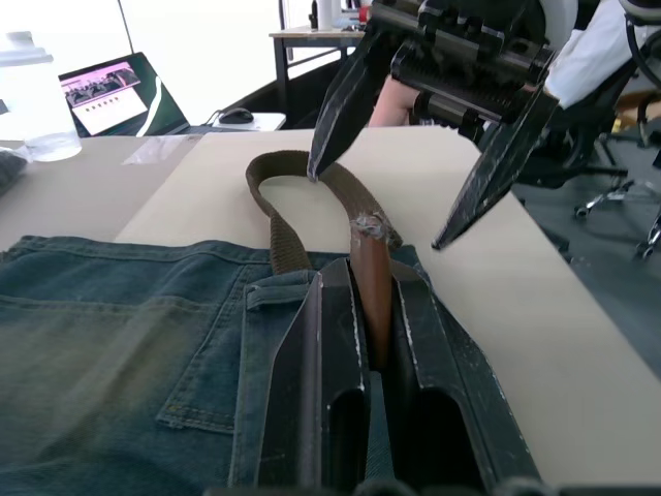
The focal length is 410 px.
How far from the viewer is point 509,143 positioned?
15.3 cm

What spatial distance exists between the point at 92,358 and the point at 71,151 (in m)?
0.45

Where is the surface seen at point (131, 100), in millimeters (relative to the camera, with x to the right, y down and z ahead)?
(-508, -376, 1032)

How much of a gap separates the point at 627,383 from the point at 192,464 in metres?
0.23

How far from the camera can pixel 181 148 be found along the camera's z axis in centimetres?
58.6

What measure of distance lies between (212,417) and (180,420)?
0.02m

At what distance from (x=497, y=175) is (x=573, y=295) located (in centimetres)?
18.1

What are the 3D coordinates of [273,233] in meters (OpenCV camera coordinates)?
(-0.046, -0.012, 0.328)

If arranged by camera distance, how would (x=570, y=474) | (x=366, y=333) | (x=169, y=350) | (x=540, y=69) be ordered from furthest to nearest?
(x=169, y=350), (x=570, y=474), (x=540, y=69), (x=366, y=333)

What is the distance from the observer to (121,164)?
0.54m

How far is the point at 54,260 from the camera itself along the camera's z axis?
13.02 inches

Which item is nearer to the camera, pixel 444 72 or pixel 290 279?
pixel 444 72

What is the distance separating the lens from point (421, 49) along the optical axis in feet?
0.53

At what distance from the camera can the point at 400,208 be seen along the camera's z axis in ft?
1.30

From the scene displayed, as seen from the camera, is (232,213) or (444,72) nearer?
(444,72)

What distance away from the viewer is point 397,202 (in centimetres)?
40.9

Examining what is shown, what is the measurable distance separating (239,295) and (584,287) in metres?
0.25

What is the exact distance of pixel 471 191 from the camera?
0.513ft

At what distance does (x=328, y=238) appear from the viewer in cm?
35.6

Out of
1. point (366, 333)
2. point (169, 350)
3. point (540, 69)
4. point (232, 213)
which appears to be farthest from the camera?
point (232, 213)

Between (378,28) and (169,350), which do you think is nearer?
(378,28)

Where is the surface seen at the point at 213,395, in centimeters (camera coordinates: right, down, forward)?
(-6.3, 8.0, 21.9)

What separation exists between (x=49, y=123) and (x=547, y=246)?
0.62 meters
